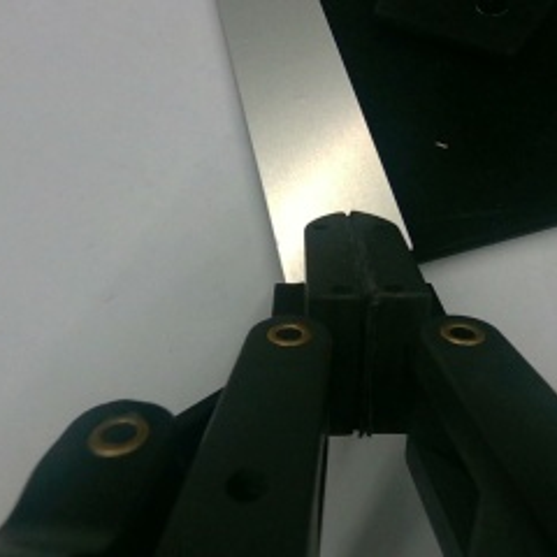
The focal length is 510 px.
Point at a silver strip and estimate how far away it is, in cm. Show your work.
Position in the image: (309, 152)
Endpoints: (252, 142), (360, 115)
Apparent span = sqrt((360 - 252)^2 + (142 - 115)^2) = 111 px
Real span ≈ 2.8 cm
Depth = focal length * real span / apparent span = 510 * 2.8 / 111 = 12.9 cm
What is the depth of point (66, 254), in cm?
12.5
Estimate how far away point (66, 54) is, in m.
0.16
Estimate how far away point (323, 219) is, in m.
0.10
